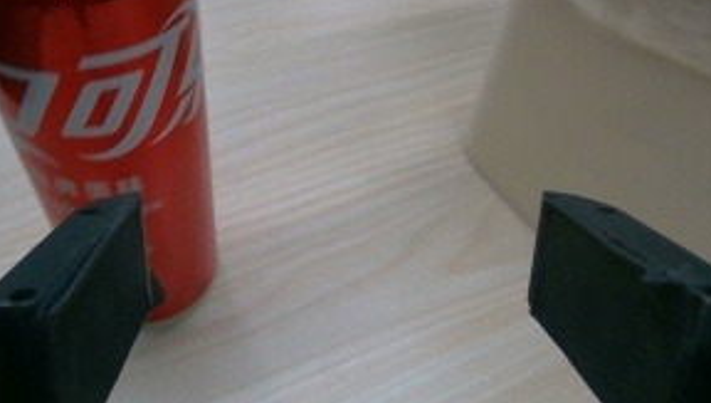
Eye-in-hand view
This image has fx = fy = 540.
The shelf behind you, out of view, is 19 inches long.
How far away does the red can at (92, 102) sit from the point where this was shot? Use a full sentence.
Answer:
The range from the camera to the red can at (92, 102) is 4.6 inches.
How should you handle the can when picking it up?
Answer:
Grip it gently around its sides and keep it upright so you don't dent it or spill anything.
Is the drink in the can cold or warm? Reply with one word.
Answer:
Unknown
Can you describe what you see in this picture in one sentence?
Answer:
A red can with silver-white lettering and a cream-coloured object stand on a pale wood-grain surface, with two dark gripper fingers in the foreground.
distance from camera to the spot at (576, 292)? Use a full sentence.
Answer:
The spot at (576, 292) sits 3.6 inches from the camera.
Check the photo: how much farther is the spot at (213, 8) than the spot at (670, 362)? Use a full sentence.
Answer:
The camera's distance to the spot at (213, 8) is greater than its distance to the spot at (670, 362) by 10.9 inches.
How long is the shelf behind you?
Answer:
The shelf behind me is 19 inches long.
